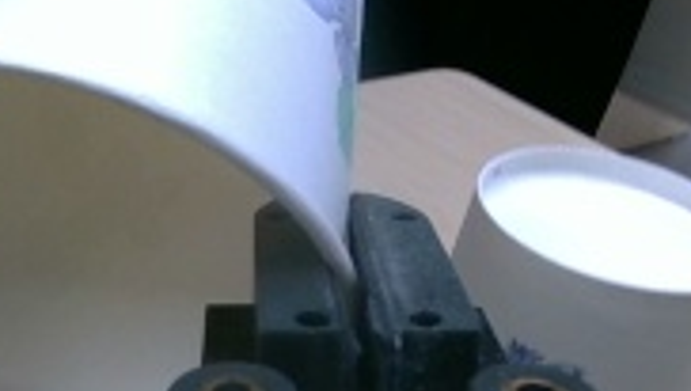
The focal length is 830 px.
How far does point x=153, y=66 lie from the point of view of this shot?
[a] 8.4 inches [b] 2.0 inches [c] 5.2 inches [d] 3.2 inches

d

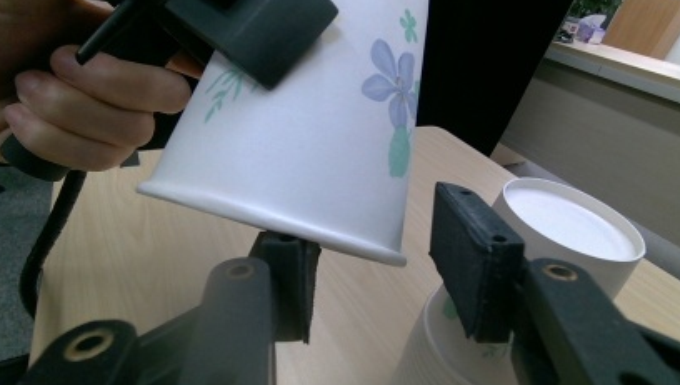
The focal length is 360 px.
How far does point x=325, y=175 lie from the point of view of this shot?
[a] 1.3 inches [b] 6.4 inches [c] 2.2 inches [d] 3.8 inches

d

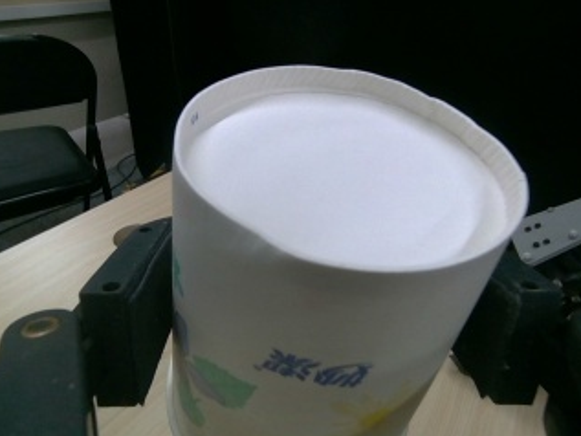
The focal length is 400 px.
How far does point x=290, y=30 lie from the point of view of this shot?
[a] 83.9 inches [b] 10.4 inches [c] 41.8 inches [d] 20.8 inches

c

